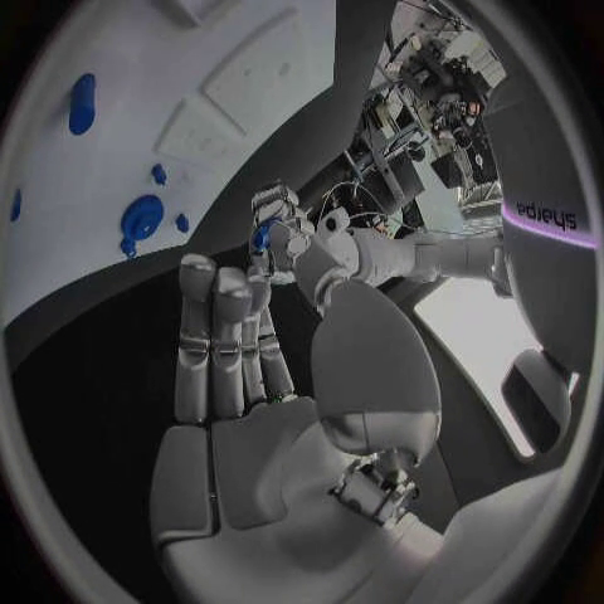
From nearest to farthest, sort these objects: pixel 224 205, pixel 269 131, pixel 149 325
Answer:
pixel 269 131, pixel 224 205, pixel 149 325

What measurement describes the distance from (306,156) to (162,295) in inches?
27.54

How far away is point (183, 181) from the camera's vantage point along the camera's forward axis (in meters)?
0.180

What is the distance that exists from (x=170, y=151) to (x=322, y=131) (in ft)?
1.176

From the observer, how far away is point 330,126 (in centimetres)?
33.1

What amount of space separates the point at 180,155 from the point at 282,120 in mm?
170

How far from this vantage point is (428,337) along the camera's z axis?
1.757m

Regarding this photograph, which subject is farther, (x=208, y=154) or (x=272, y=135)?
(x=272, y=135)

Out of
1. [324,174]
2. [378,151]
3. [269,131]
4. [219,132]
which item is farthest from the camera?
[324,174]

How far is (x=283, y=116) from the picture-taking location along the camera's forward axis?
208 mm

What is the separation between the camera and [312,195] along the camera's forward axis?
148.0cm

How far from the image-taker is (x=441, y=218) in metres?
2.266

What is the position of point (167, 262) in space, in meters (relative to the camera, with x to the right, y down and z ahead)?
(-0.301, -0.073, 0.324)

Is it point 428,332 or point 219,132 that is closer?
point 219,132

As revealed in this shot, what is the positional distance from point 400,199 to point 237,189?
1.246 metres

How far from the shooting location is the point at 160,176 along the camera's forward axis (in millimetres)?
129

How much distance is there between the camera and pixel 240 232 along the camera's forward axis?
0.597 metres

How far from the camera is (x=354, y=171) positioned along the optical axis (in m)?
1.086

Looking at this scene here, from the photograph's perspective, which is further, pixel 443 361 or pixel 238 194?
pixel 443 361

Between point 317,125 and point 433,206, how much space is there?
10.849ft

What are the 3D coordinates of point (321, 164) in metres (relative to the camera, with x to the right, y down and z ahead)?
(0.092, -0.412, 0.553)

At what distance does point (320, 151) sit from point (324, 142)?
3.8 centimetres

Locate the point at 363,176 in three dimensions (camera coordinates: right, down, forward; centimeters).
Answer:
(54.2, -82.0, 119.0)
